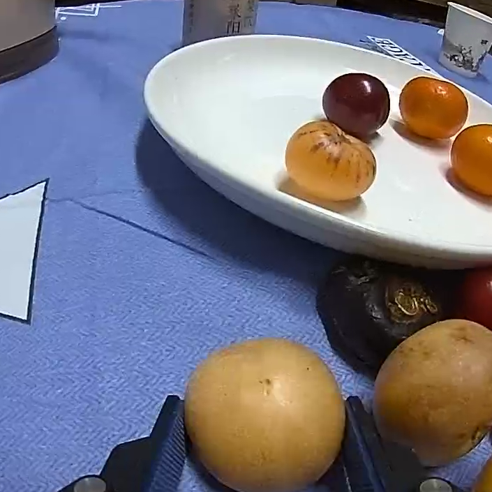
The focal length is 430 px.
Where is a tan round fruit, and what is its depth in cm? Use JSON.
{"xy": [264, 417], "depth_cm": 10.1}
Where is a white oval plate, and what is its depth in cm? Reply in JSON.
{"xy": [235, 103], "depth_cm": 25.2}
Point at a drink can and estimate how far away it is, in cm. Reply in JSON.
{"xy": [225, 2], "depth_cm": 28.9}
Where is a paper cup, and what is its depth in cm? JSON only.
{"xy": [470, 37], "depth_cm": 39.7}
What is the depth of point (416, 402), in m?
0.104
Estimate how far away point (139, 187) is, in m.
0.199
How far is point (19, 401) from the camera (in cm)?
12.2
